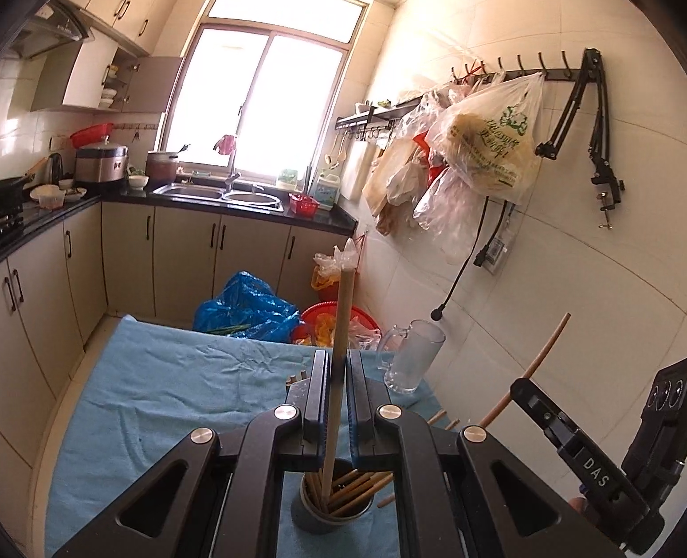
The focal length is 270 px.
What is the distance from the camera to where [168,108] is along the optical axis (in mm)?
1293

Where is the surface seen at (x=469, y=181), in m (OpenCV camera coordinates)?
(0.290, -0.227, 0.554)

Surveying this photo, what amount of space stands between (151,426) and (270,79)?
2.016 m

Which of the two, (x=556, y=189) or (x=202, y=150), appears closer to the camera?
(x=556, y=189)

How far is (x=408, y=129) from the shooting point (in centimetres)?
76.9

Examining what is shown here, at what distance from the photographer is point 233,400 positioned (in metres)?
0.397

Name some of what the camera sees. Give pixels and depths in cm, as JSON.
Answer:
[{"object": "table", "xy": [172, 392], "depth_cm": 36.0}, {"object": "grey cup holder", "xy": [327, 511], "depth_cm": 20.9}, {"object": "single chopstick", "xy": [343, 329], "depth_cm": 11.0}, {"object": "blue plastic bag", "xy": [248, 307], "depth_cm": 86.1}, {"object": "red basin", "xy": [323, 318], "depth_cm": 99.7}]

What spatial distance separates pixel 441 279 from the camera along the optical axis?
31.29 inches

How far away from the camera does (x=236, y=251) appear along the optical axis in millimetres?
1333

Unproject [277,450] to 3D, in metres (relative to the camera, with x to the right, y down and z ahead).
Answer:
(-0.018, 0.048, 0.064)

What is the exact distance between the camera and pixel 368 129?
4.647 feet

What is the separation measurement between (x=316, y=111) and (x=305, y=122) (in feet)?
0.393

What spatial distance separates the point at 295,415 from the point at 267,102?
2016mm

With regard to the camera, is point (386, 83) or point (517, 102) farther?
point (386, 83)

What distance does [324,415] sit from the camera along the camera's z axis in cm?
7.8

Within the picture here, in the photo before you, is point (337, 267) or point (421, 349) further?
point (337, 267)

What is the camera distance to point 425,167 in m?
0.850

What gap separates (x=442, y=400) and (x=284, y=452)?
0.755m
